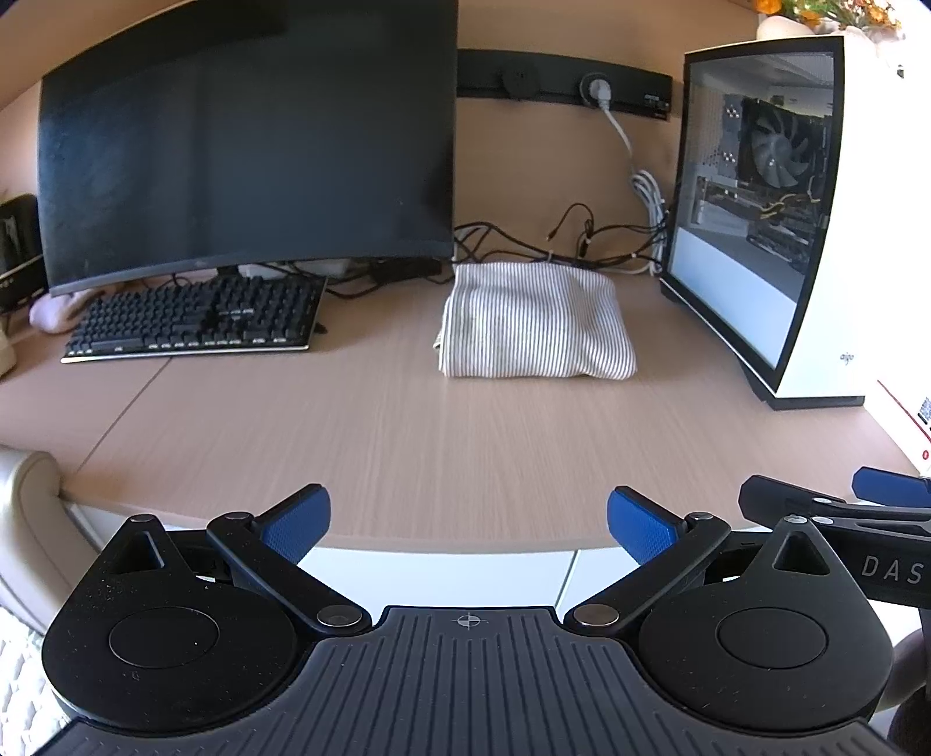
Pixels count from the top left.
How wide should I open the fingers to get around the black-and-white striped garment, in inches? No need to be exact. Tell me briefly.
=> The black-and-white striped garment has a width of 7 in.
